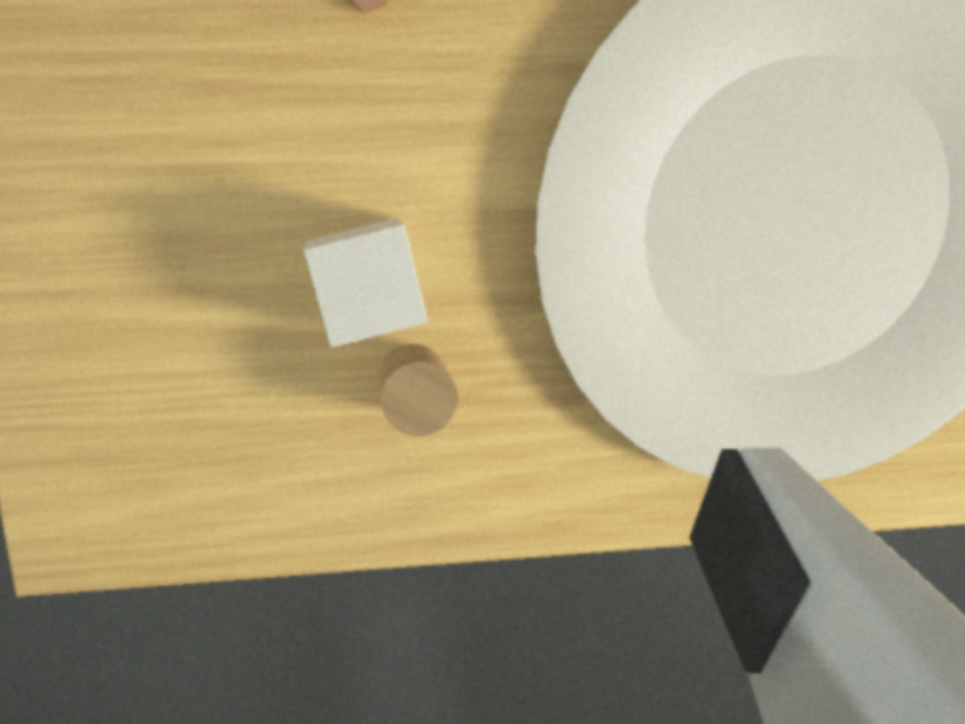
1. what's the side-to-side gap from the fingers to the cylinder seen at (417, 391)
right by 0.025 m
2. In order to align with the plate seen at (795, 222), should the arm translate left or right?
right
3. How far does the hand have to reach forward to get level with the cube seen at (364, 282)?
0.206 m
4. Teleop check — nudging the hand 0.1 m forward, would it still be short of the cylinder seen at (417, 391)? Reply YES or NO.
YES
